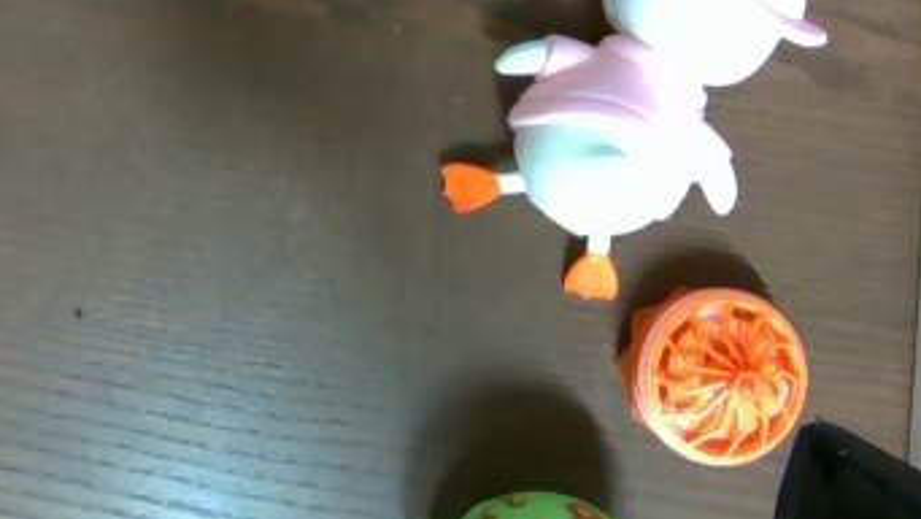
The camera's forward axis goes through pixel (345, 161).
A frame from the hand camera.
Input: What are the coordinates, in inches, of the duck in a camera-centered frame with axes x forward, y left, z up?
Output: (9.2, -2.9, 0.2)
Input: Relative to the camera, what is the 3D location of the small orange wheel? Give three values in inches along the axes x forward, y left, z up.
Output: (10.1, -4.3, -2.4)
